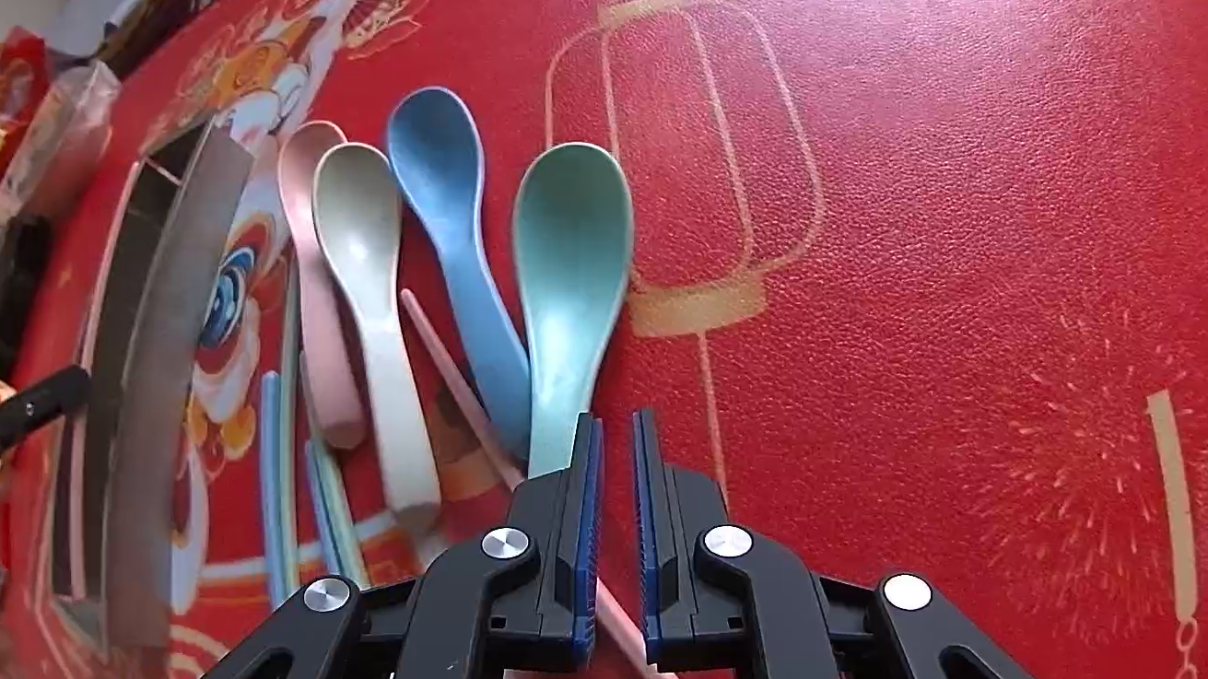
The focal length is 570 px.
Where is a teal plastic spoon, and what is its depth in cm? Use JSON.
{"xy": [575, 212], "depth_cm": 16.4}
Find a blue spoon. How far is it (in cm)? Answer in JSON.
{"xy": [437, 158], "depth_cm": 19.7}
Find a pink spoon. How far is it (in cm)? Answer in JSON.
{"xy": [334, 386], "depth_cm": 17.1}
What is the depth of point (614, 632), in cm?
12.9
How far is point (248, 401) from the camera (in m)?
0.202
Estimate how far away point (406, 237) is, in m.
0.205
